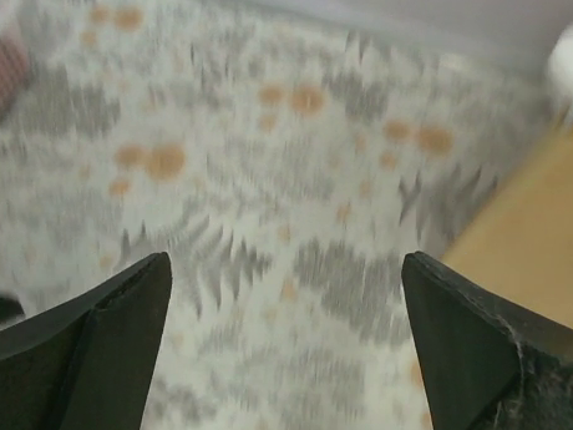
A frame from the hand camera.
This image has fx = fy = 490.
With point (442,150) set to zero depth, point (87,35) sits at 8.1 cm.
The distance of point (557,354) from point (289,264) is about 40.5 cm.
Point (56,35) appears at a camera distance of 60.0 cm.
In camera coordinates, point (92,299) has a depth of 10.3 cm.
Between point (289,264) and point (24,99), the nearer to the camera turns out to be point (289,264).
